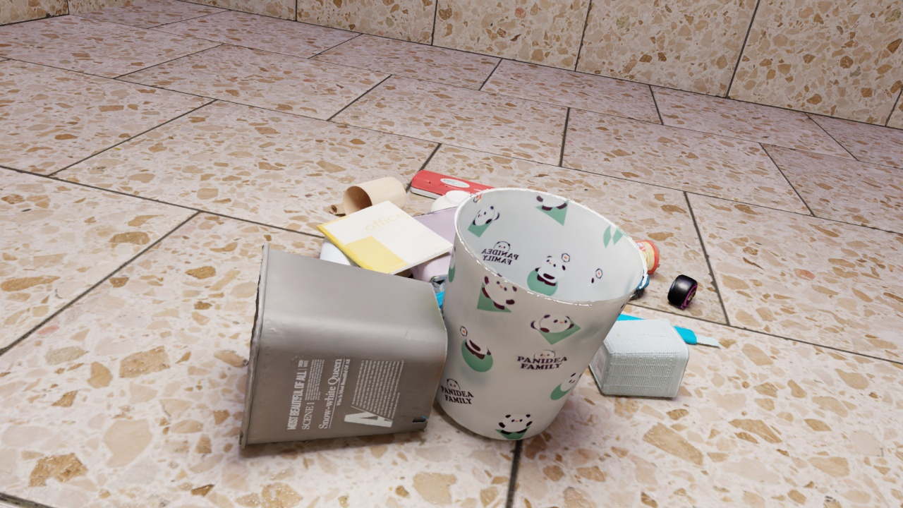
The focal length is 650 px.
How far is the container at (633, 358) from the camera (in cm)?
93.7
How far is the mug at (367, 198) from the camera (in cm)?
131.1
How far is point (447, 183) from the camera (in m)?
1.439
